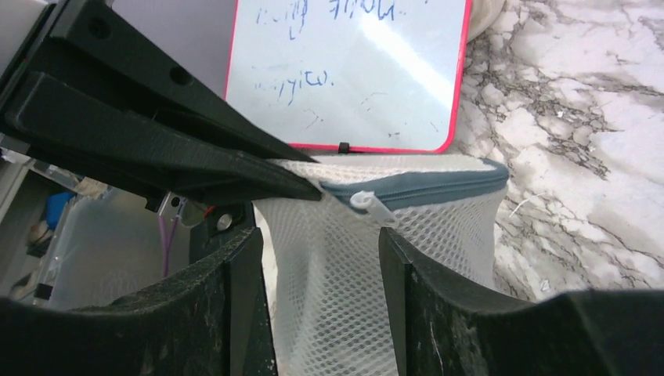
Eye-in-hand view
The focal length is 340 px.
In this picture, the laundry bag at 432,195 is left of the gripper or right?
right
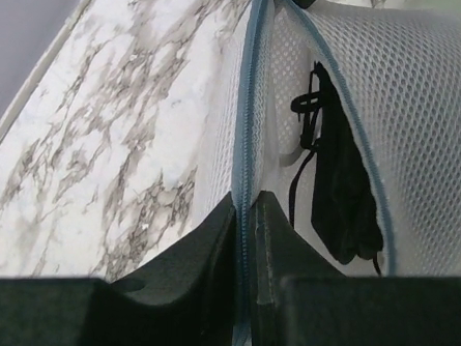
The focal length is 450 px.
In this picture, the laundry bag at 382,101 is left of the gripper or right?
right
